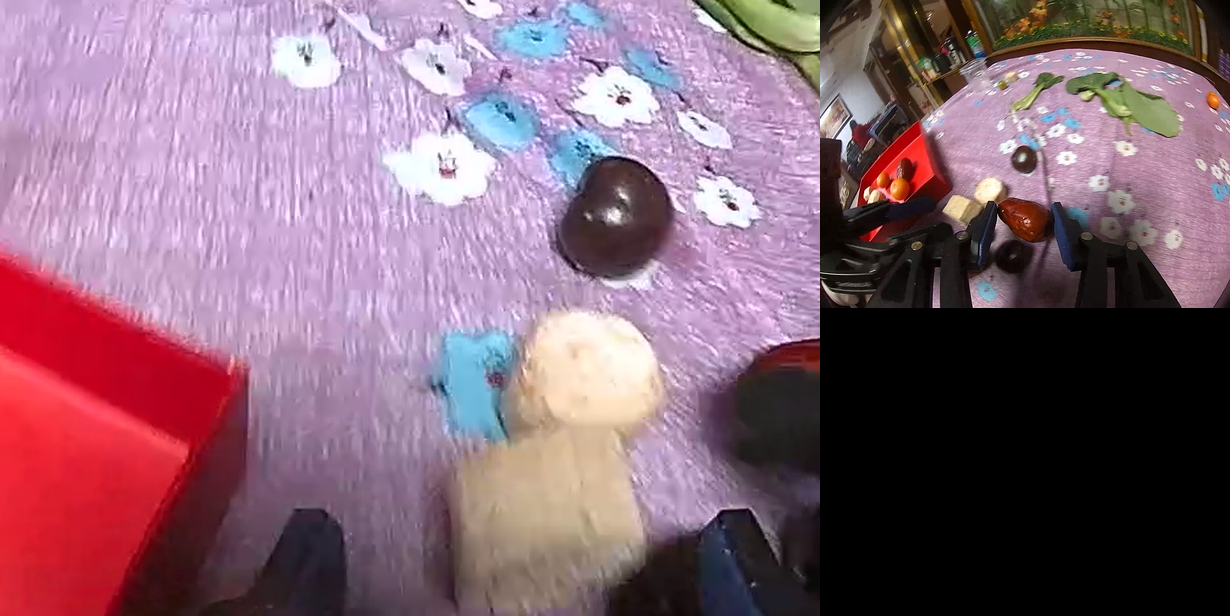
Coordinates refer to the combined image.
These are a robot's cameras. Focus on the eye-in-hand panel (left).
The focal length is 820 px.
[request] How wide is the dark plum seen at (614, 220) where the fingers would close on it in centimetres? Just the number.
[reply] 2.5
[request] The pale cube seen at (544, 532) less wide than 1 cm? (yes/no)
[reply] No
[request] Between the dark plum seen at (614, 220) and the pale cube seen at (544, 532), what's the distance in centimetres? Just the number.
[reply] 8.4
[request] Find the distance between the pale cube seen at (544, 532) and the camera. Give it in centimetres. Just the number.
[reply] 12.4
